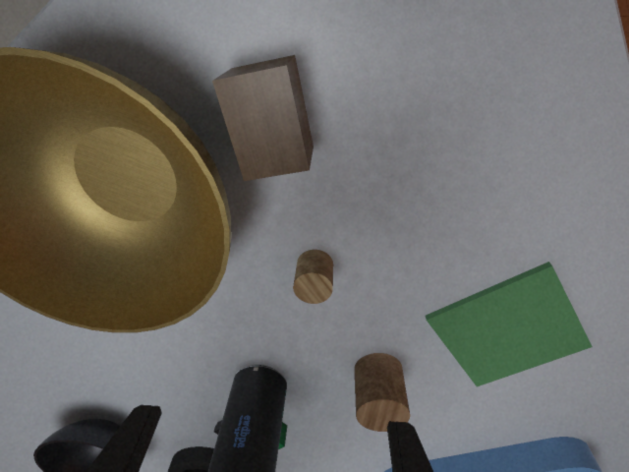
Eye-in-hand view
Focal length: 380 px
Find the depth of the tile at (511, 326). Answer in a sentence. Measured from the camera, the tile at (511, 326) is 315 mm away.
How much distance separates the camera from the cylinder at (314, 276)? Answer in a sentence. Measured from the camera, the cylinder at (314, 276) is 269 mm away.
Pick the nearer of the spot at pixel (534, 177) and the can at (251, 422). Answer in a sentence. Of the spot at pixel (534, 177) and the can at (251, 422), nearest the camera position is the spot at pixel (534, 177).
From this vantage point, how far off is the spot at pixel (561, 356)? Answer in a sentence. The estimated depth of the spot at pixel (561, 356) from the camera is 330 mm.
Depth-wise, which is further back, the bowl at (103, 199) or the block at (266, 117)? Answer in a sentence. For the bowl at (103, 199) versus the block at (266, 117), the deeper object is the bowl.
